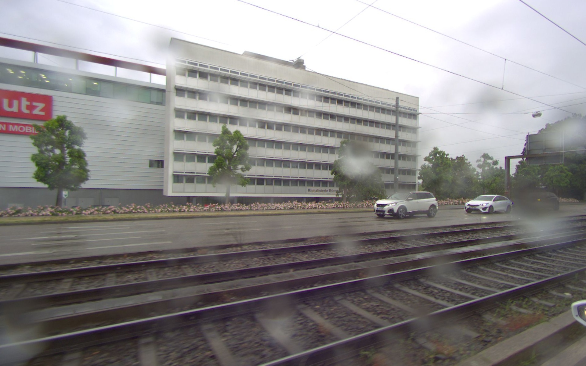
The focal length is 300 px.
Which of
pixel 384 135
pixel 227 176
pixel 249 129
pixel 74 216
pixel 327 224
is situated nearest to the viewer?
pixel 327 224

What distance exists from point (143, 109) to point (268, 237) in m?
63.1

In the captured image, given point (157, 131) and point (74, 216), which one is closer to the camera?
point (74, 216)

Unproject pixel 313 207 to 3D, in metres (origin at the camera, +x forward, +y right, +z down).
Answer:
(23.08, 1.43, 1.62)

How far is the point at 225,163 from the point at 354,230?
16.0 metres

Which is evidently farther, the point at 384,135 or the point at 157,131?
the point at 384,135

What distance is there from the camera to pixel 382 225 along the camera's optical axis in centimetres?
1285

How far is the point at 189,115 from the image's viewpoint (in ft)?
164

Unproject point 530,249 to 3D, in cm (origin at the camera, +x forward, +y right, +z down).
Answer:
(800, 627, 165)

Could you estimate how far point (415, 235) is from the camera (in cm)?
1026

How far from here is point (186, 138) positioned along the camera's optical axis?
164 feet

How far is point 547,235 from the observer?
10104mm

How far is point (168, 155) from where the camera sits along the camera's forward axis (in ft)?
159

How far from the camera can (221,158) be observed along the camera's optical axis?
24.3 m

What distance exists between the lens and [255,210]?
20705mm

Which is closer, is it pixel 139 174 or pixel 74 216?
pixel 74 216

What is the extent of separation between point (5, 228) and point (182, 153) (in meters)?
39.4

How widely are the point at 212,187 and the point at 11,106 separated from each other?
36.9m

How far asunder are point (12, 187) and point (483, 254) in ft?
230

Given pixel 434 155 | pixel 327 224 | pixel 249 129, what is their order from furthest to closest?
pixel 249 129
pixel 434 155
pixel 327 224

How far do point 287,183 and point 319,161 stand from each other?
344 inches

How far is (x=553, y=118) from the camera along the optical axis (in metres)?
60.0

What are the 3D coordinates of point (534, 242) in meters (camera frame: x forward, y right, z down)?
(8.39, 6.68, 1.55)
